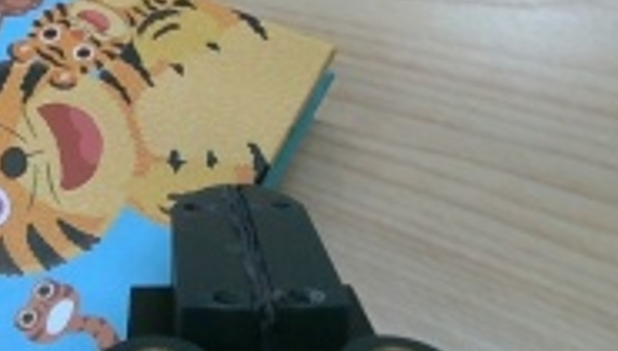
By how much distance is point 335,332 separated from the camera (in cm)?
7.5

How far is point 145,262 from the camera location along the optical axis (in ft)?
0.316

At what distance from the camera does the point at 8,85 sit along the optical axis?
4.91 inches

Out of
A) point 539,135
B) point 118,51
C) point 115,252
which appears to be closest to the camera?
point 115,252

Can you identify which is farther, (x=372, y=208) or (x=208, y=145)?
(x=372, y=208)

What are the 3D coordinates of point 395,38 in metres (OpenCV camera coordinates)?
(0.018, -0.029, 0.163)

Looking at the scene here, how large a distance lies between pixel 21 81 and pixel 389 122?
7.2cm

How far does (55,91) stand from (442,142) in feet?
0.247

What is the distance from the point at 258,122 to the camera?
0.387 ft

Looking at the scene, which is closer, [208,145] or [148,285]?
[148,285]

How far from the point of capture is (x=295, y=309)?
73mm

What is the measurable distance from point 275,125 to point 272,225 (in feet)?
0.102

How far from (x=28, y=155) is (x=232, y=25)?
44 mm

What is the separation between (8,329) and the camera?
0.293ft

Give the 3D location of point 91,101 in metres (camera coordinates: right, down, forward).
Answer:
(-0.036, -0.012, 0.115)

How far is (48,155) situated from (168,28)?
3.2cm

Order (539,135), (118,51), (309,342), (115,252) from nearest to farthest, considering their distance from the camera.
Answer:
(309,342) < (115,252) < (118,51) < (539,135)

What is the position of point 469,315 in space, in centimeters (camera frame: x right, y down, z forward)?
(2.7, 2.4, 13.1)

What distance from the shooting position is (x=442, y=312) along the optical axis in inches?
5.16

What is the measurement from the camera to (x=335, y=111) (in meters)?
0.151

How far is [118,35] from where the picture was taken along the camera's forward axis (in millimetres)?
127

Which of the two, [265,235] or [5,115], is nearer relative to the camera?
[265,235]
